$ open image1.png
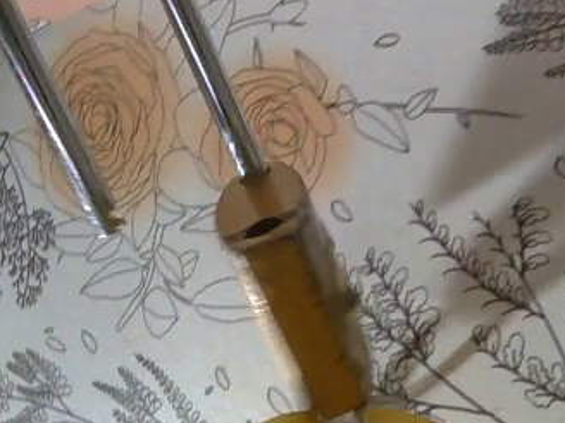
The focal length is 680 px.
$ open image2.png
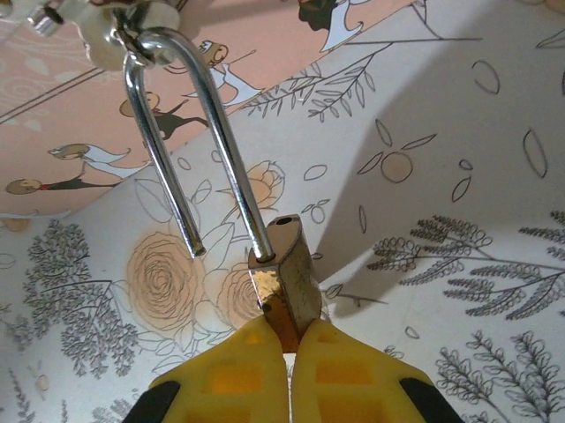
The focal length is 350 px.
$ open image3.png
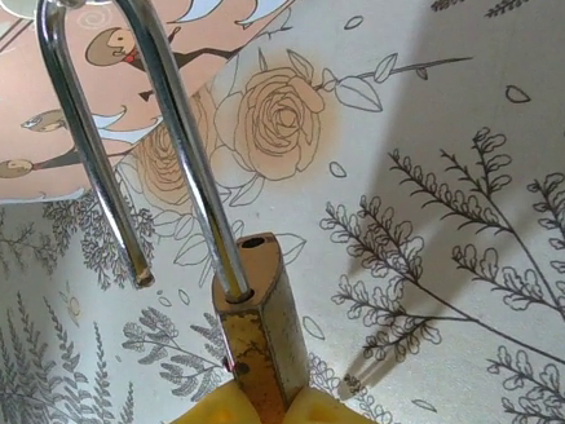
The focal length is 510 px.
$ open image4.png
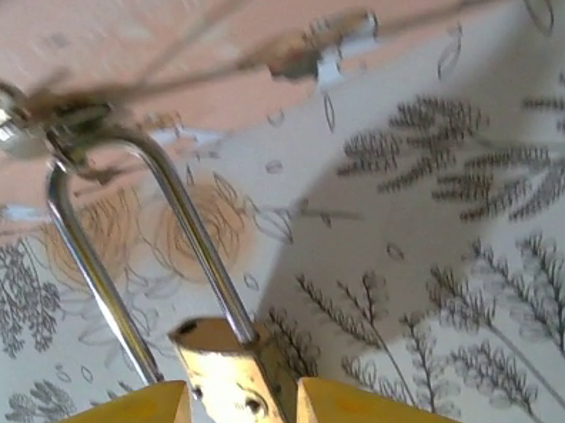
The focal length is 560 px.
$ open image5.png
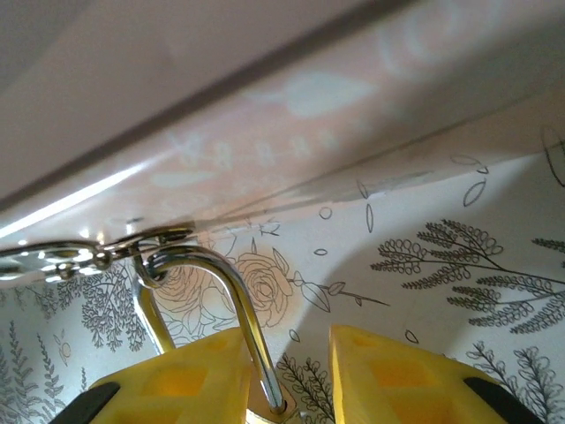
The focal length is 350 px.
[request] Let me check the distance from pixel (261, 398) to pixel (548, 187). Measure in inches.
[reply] 4.1 in
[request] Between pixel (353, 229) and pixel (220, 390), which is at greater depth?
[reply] pixel (353, 229)
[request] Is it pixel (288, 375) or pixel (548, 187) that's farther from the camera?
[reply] pixel (288, 375)
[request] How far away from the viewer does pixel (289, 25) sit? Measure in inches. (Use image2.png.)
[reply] 3.9 in
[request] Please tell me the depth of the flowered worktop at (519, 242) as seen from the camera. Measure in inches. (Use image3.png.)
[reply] 3.4 in
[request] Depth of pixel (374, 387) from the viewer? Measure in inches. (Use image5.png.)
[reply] 2.4 in
